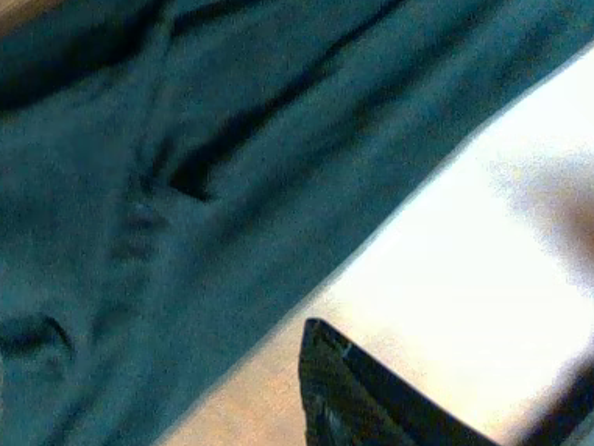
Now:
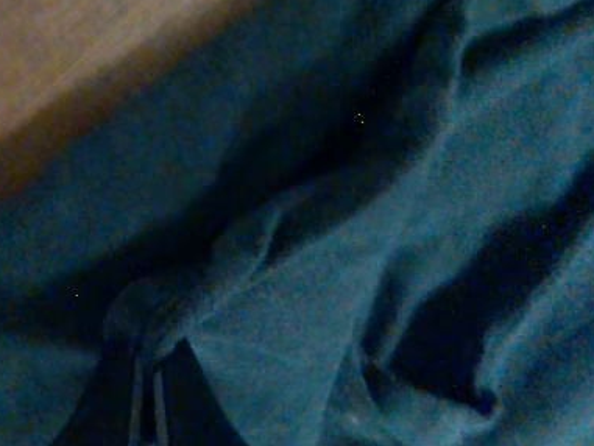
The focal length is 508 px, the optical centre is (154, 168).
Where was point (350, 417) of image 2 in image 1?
[135, 201]
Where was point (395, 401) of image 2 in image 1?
[158, 194]
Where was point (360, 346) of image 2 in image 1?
[148, 170]
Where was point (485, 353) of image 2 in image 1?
[209, 176]
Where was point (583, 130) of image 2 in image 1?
[281, 66]
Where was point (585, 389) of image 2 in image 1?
[285, 212]
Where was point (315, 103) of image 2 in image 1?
[120, 39]
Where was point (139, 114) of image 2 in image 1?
[25, 38]
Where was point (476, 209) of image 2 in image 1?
[217, 105]
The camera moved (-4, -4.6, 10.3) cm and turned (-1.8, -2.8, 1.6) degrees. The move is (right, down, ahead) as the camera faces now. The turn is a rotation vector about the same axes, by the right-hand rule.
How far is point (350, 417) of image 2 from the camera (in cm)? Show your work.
Same point in image 1: (135, 201)
Lens distortion: small
Without the rotation = (135, 201) rotated by (1.8, 2.8, -1.6) degrees = (161, 185)
Disparity in y = 185 − 417 = -232 px
Pixels from centre = 185 − 168 = 17 px
Depth = (focal length × move down − pixels from centre × move ahead) / disparity = (508 × (-4.6) − 17 × 10.3) / (-232) = (-2336.8 − 175.1) / (-232) = -2511.9 / (-232) = 10.8 cm
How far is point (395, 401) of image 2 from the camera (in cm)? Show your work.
Same point in image 1: (158, 194)
Lens distortion: small
Without the rotation = (158, 194) rotated by (1.8, 2.8, -1.6) degrees = (183, 178)
Disparity in y = 178 − 401 = -223 px
Pixels from centre = 178 − 168 = 10 px
Depth = (focal length × move down − pixels from centre × move ahead) / disparity = (508 × (-4.6) − 10 × 10.3) / (-223) = (-2336.8 − 103) / (-223) = -2439.8 / (-223) = 10.9 cm
